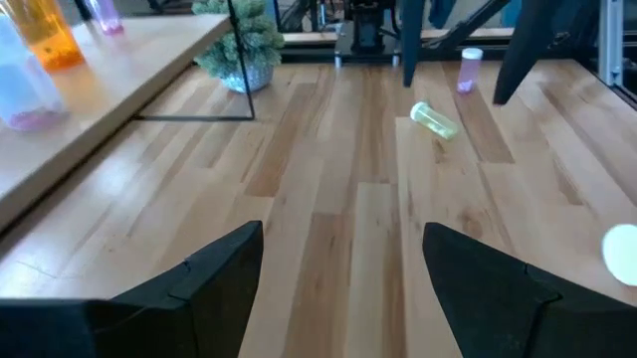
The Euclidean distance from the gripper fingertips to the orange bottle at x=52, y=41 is 0.324 m.
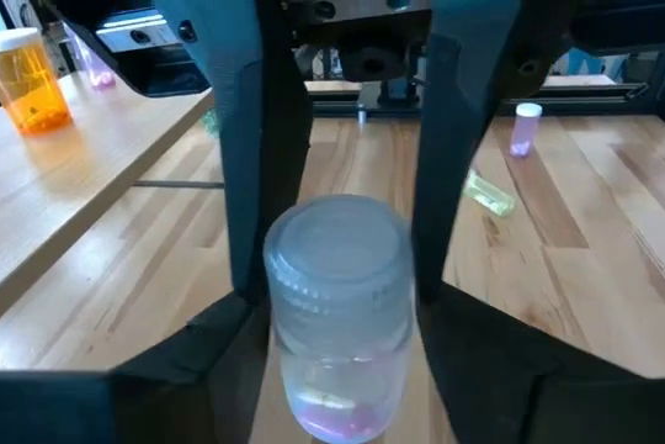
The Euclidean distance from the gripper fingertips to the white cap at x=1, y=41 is 0.308 m.
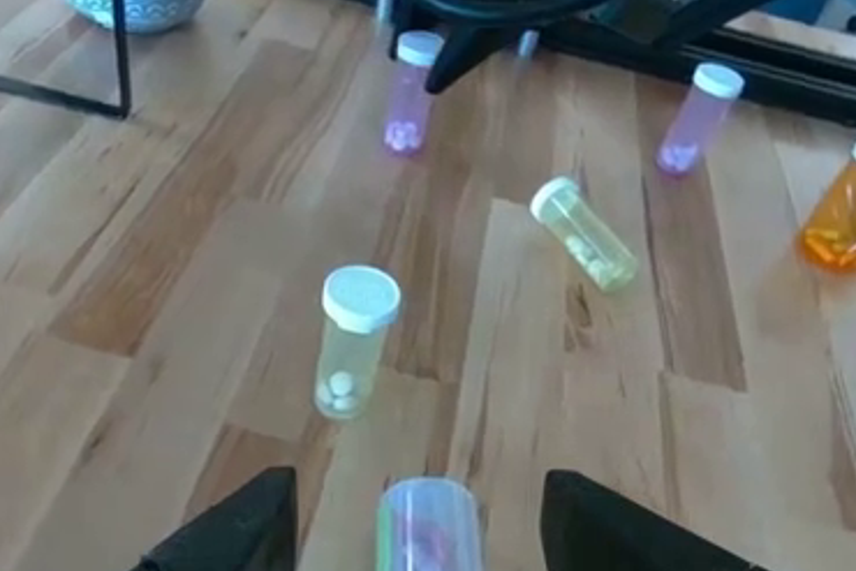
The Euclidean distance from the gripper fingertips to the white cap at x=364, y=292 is 0.157 m.
